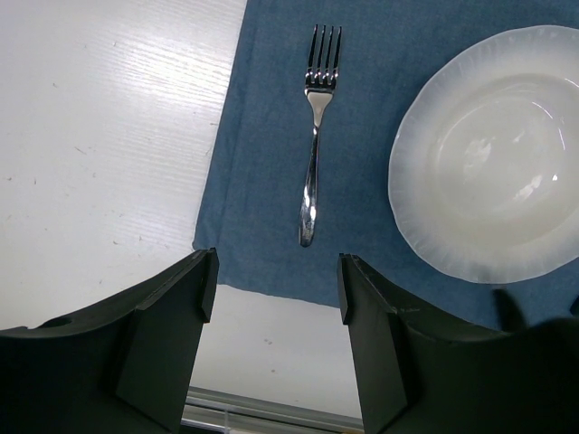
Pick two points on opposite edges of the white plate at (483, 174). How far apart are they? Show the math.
True size ≈ 19.9 cm
Edges: (483, 41), (483, 282)
Size in pixels = 282 - 41 = 241 px
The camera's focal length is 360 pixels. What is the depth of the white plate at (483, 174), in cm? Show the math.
Depth = focal length × true size / size in pixels = 360 × 19.9 / 241 = 29.7 cm
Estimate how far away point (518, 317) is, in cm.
37.0
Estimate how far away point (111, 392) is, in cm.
7.0
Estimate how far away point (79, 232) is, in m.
0.347
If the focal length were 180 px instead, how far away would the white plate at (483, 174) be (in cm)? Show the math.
Depth = focal length × true size / size in pixels = 180 × 19.9 / 241 = 14.9 cm
